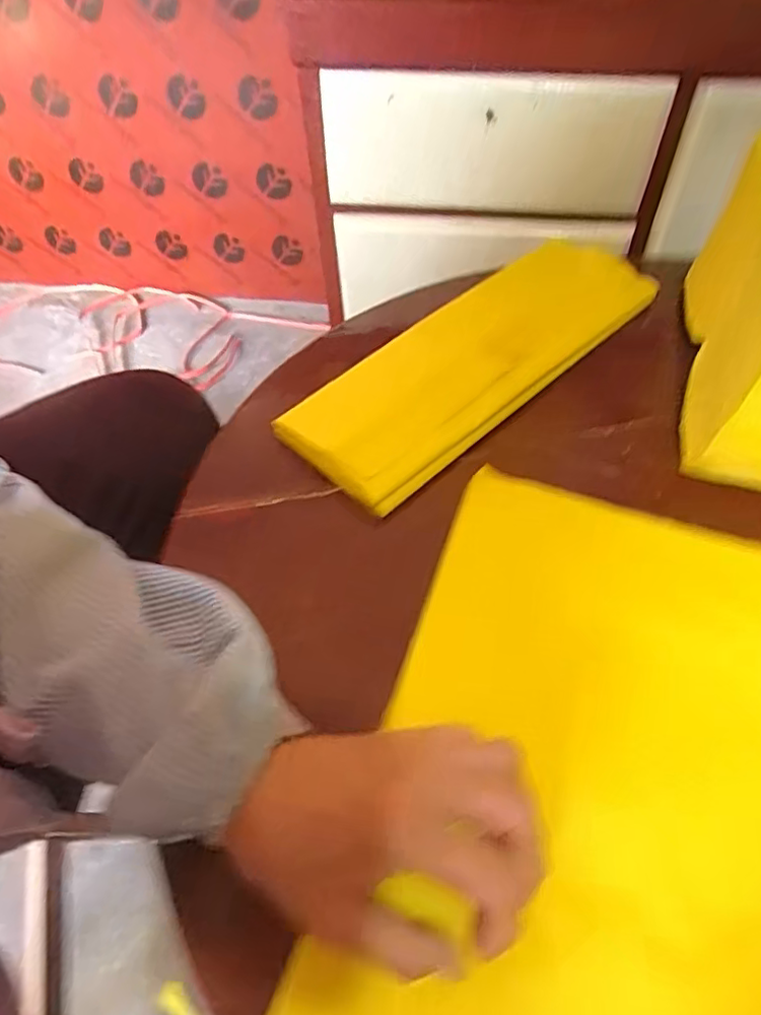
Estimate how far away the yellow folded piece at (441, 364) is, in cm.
50.3
